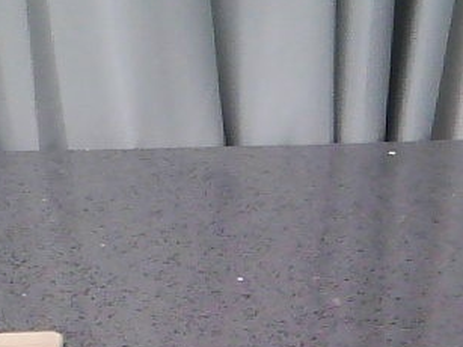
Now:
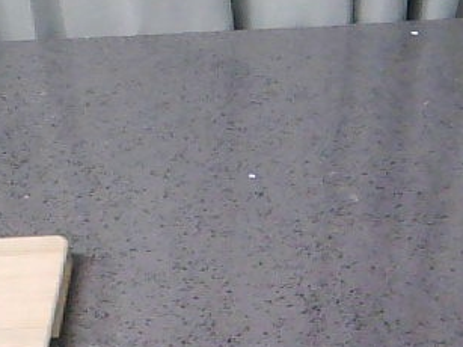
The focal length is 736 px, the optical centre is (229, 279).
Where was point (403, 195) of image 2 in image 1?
[382, 300]
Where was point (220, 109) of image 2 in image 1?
[211, 217]
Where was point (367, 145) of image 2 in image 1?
[348, 253]
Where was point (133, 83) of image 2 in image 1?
[130, 192]
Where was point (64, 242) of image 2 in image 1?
[59, 337]
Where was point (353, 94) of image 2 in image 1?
[336, 206]
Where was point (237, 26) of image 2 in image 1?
[228, 142]
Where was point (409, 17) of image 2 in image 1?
[387, 137]
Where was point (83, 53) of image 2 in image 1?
[84, 163]
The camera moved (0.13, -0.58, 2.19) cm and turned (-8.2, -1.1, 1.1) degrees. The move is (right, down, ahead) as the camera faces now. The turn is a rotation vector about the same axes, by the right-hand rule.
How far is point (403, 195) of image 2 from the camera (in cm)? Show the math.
In image 1: (382, 300)
Lens distortion: small
Without the rotation = (382, 300) rotated by (8.2, 1.1, -1.1) degrees = (397, 191)
Disparity in x = 397 − 403 = -6 px, too small to triangulate
Depth by eye ≈ 47.8 cm
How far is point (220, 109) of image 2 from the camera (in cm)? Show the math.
In image 1: (211, 217)
Lens distortion: small
Without the rotation = (211, 217) rotated by (8.2, 1.1, -1.1) degrees = (223, 109)
Disparity in x = 223 − 220 = 3 px, too small to triangulate
Depth by eye ≈ 57.4 cm
